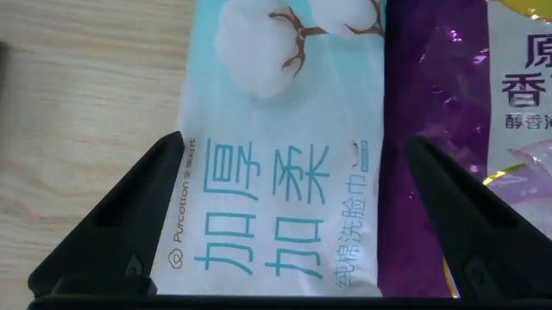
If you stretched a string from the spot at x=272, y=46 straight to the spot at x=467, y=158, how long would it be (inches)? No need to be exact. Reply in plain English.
The direct distance between the spot at x=272, y=46 and the spot at x=467, y=158 works out to 4 in.
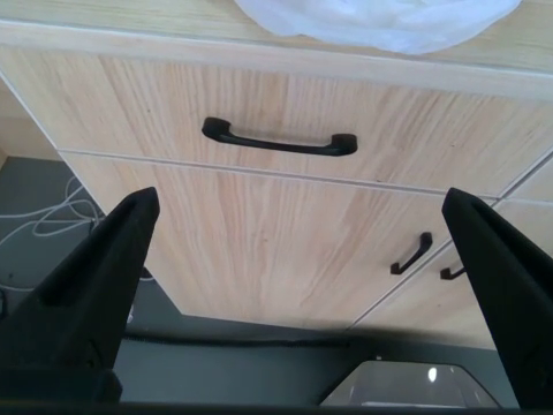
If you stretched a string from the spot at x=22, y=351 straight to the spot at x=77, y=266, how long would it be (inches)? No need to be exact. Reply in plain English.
The direct distance between the spot at x=22, y=351 and the spot at x=77, y=266 works out to 1 in.
